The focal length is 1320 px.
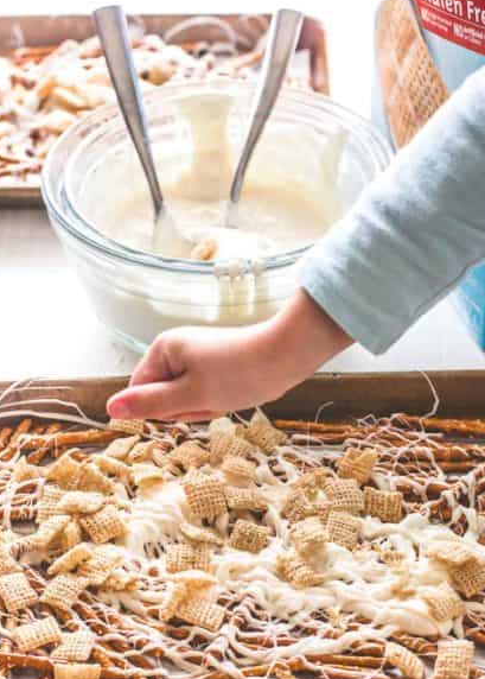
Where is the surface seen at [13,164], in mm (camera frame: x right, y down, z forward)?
(-198, -151, 1144)

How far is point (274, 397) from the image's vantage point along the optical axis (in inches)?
28.9

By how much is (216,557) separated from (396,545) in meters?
0.11

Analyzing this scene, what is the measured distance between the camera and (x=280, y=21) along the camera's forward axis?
96 cm

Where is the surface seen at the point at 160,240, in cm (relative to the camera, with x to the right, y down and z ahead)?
(-6, -7, 98)

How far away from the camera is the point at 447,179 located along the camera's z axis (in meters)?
0.66

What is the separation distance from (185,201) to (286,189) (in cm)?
8

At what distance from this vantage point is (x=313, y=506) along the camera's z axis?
794 mm

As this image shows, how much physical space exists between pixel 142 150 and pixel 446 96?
8.7 inches

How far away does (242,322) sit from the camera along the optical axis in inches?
35.5

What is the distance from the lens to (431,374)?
88 centimetres

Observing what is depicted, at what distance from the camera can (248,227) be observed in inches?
39.6

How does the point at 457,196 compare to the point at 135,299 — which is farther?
the point at 135,299

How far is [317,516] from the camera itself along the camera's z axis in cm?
79

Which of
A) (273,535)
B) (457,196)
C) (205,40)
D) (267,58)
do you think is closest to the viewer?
(457,196)

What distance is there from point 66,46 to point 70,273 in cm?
33

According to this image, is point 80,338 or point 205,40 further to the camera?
point 205,40

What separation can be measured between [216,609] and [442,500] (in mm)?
166

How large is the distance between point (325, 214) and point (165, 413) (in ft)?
1.06

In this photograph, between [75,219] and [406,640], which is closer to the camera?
[406,640]

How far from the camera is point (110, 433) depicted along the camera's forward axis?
34.1 inches

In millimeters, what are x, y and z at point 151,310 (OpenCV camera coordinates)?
(-62, -20, 906)

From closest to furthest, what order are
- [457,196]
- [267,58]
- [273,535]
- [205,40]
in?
[457,196]
[273,535]
[267,58]
[205,40]
